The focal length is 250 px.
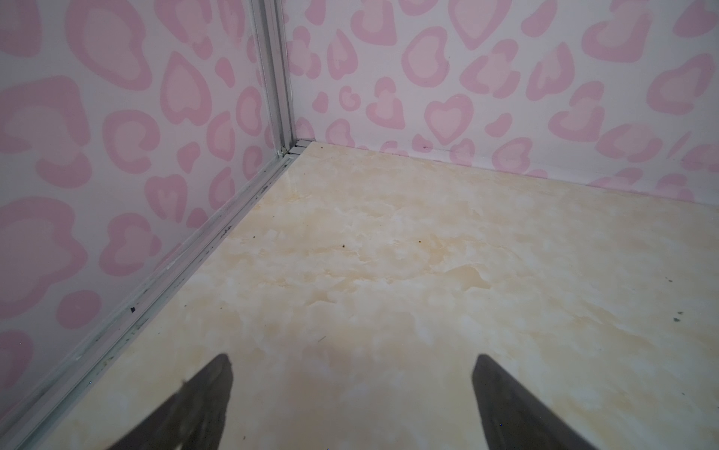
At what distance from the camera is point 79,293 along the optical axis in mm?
238

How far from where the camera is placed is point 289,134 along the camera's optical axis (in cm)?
49.7

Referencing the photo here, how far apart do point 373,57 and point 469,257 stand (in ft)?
1.044

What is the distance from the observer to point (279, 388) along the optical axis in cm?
18.2

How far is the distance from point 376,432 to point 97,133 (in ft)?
1.083

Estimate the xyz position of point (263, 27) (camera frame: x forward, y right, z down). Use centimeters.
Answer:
(38.9, -13.6, -28.3)

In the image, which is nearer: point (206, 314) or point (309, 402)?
point (309, 402)

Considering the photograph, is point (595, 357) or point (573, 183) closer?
point (595, 357)

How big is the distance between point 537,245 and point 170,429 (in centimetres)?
34.3

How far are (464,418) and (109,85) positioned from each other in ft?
1.285

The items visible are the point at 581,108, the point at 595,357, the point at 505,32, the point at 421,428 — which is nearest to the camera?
the point at 421,428

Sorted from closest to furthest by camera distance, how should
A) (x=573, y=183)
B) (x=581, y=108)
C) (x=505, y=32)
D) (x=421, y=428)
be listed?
(x=421, y=428) → (x=505, y=32) → (x=581, y=108) → (x=573, y=183)

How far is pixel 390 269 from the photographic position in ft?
0.853

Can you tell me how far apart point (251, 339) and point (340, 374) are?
78 mm

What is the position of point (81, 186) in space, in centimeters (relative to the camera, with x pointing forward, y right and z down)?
(22.6, -24.4, -3.2)

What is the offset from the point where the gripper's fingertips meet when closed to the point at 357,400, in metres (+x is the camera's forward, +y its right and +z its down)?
(0.083, 0.004, 0.065)

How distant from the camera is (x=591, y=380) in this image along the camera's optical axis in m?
0.188

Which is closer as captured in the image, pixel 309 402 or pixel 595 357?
pixel 309 402

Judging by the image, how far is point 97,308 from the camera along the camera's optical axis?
0.254 metres

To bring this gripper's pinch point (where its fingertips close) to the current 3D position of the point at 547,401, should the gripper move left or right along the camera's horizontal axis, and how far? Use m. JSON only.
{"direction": "right", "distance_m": 0.140}

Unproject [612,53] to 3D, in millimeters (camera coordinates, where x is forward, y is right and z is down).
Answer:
(316, 328, -201)

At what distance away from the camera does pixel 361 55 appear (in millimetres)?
399

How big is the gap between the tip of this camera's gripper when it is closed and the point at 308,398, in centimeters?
10.9

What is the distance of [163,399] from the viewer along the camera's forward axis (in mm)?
176

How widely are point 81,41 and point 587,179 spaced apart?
63.9 centimetres

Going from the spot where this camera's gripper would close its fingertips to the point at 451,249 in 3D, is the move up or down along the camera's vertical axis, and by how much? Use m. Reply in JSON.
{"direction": "up", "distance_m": 0.024}

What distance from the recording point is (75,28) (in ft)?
0.672
